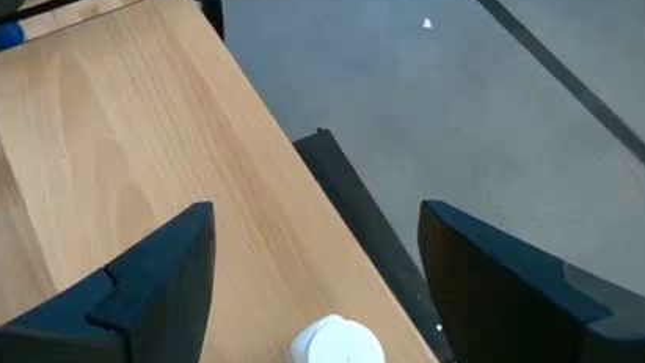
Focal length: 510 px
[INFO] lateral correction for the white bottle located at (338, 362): right by 2 centimetres
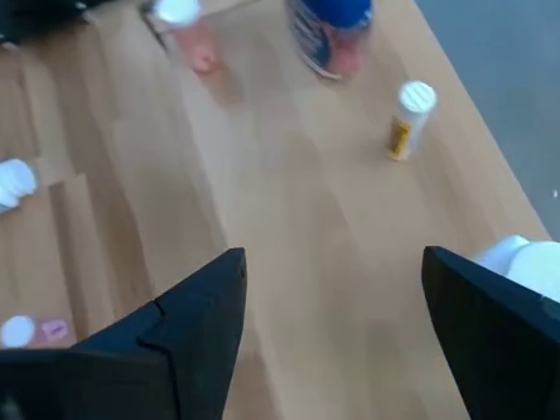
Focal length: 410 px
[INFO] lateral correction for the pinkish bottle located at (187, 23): left by 8 centimetres
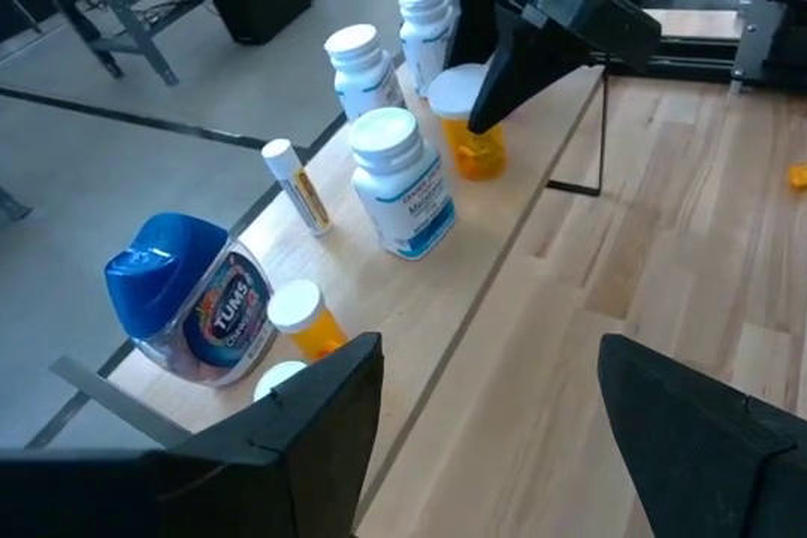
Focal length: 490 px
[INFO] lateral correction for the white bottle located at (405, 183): left by 4 centimetres
